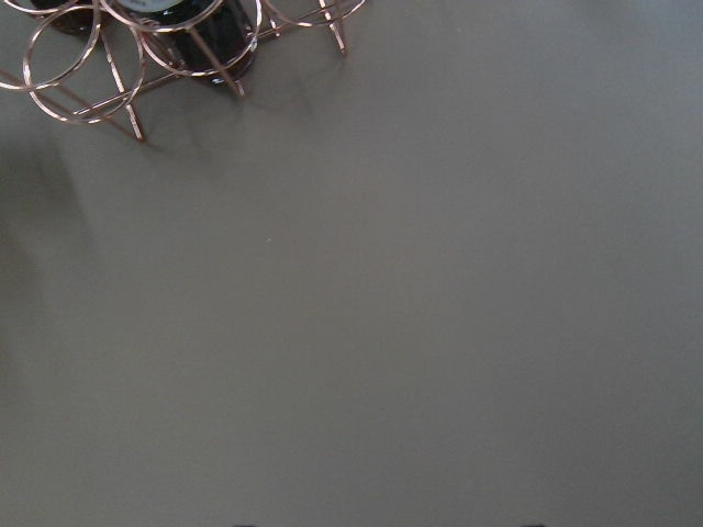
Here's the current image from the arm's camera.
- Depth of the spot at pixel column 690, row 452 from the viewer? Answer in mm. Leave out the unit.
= 373
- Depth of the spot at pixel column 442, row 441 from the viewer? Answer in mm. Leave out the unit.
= 383
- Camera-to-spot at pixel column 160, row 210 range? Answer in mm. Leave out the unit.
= 404
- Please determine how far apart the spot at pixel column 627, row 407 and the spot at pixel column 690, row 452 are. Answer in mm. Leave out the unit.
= 55
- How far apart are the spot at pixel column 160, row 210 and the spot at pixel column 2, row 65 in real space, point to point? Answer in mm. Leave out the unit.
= 185
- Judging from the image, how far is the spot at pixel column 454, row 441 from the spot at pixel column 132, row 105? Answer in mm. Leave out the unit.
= 364
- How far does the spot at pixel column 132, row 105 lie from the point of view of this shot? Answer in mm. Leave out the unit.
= 410
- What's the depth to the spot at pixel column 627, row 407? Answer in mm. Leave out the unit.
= 377
